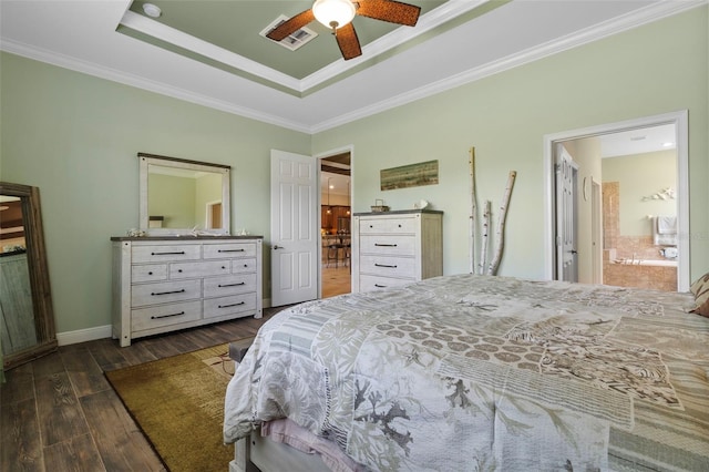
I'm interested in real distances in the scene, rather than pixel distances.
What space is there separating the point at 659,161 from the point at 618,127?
14.7 feet

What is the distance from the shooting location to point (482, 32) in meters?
2.70

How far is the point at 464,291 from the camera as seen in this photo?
5.02 ft

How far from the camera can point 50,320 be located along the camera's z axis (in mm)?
2914

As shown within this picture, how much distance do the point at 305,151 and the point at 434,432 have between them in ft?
16.1

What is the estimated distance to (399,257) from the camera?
132 inches

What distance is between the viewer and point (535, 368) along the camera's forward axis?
2.28 feet

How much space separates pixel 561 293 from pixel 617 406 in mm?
1106

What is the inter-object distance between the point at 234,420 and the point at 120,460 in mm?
933

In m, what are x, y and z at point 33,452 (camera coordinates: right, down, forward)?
(-1.55, 1.05, 1.56)

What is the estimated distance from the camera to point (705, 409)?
530 millimetres

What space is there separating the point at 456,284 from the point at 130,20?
329 cm

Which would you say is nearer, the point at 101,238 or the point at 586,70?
the point at 586,70

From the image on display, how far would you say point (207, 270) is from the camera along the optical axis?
11.7 feet

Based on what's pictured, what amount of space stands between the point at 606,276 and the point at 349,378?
680cm

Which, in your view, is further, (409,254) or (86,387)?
(409,254)

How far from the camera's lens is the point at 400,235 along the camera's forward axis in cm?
337

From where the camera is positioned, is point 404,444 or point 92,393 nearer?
point 404,444

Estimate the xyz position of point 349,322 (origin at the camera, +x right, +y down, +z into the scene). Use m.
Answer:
(-0.02, 0.27, 1.00)

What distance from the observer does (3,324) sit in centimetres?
250

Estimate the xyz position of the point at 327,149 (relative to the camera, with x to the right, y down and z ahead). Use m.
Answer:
(-0.42, -1.34, 4.97)

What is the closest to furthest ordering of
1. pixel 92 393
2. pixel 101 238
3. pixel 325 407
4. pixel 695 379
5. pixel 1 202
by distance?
pixel 695 379, pixel 325 407, pixel 92 393, pixel 1 202, pixel 101 238

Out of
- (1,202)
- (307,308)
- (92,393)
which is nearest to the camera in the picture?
(307,308)
